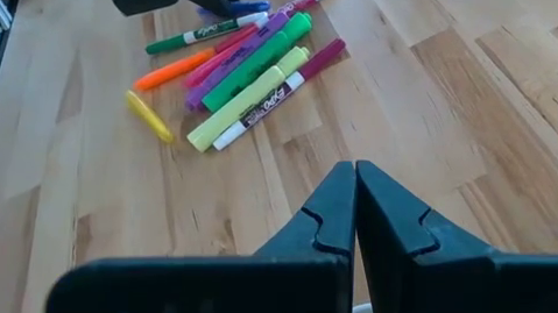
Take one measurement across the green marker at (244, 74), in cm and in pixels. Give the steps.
Real size ≈ 12.1 cm
Edges: (207, 108), (309, 17)
Size in the image = √((309 − 207)² + (108 − 17)²) = 137 px
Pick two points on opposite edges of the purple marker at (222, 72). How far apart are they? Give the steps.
Real size ≈ 11.9 cm
Edges: (188, 107), (281, 13)
Size in the image = √((281 − 188)² + (107 − 13)²) = 132 px
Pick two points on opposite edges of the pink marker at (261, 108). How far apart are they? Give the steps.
Real size ≈ 13.6 cm
Edges: (216, 147), (343, 41)
Size in the image = √((343 − 216)² + (147 − 41)²) = 165 px
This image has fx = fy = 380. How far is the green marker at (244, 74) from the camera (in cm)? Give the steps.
Depth = focal length × real size ÷ size in the image = 380 × 12.1 ÷ 137 = 33.6 cm
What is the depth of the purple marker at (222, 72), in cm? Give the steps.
Depth = focal length × real size ÷ size in the image = 380 × 11.9 ÷ 132 = 34.3 cm
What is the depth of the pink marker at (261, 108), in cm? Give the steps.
Depth = focal length × real size ÷ size in the image = 380 × 13.6 ÷ 165 = 31.3 cm
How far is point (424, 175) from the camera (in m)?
0.245
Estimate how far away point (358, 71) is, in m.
0.307
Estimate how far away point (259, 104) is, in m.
0.309
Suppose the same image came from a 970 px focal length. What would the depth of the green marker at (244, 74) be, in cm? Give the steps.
Depth = focal length × real size ÷ size in the image = 970 × 12.1 ÷ 137 = 85.7 cm
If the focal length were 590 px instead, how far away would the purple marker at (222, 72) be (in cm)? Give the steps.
Depth = focal length × real size ÷ size in the image = 590 × 11.9 ÷ 132 = 53.2 cm
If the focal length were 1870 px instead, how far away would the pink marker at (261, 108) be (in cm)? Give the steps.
Depth = focal length × real size ÷ size in the image = 1870 × 13.6 ÷ 165 = 154.1 cm
